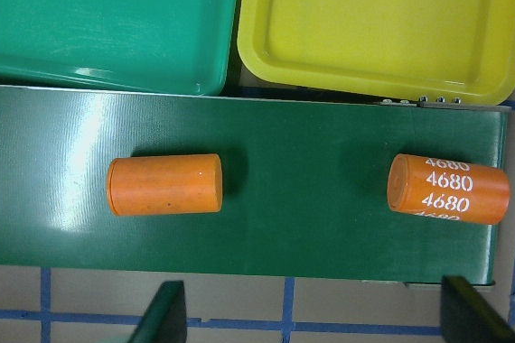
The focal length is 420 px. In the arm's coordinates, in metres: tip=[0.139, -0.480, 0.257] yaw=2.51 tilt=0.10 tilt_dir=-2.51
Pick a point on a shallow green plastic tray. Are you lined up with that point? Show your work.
Shallow green plastic tray: at (121, 4)
Going straight down, the gripper lands at: (287, 202)
Offset right in the image ≈ -0.151 m
Offset up in the image ≈ 0.184 m
Image right, in the arm's axes = (cos(yaw), sin(yaw)) = (cos(2.51), sin(2.51)) = (-0.807, 0.590)
Image up, in the arm's axes = (-sin(yaw), cos(yaw)) = (-0.590, -0.807)
Move = offset right × image right + offset up × image up = -0.151 × (-0.807, 0.590) + 0.184 × (-0.590, -0.807) = (0.013, -0.238) m
New position = tip + move = (0.139, -0.480) + (0.013, -0.238) = (0.152, -0.718) m
Length of the move = √(0.013² + (-0.238)²) = 0.238 m
Lined up (within 0.02 m)? 0.238 ≥ 0.02, so no
